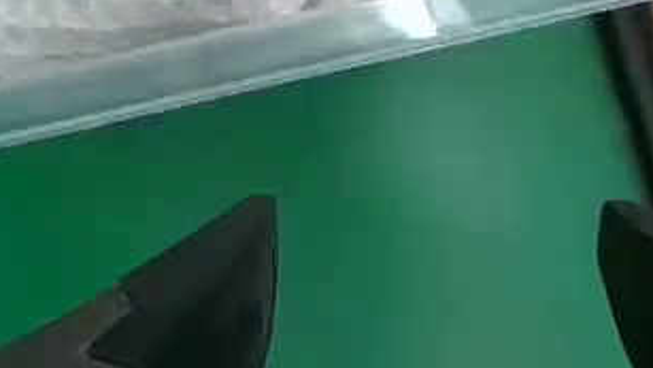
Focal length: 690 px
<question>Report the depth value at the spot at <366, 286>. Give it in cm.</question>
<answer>Measured from the camera, the spot at <366, 286> is 28.0 centimeters away.</answer>
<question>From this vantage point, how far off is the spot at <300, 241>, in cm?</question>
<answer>From the look of it, the spot at <300, 241> is 28.1 centimeters from the camera.</answer>
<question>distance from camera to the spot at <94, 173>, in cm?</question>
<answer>Measured from the camera, the spot at <94, 173> is 28.7 centimeters away.</answer>
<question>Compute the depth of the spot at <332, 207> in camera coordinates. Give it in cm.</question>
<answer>Looking through the camera, the spot at <332, 207> is about 28.0 centimeters away.</answer>
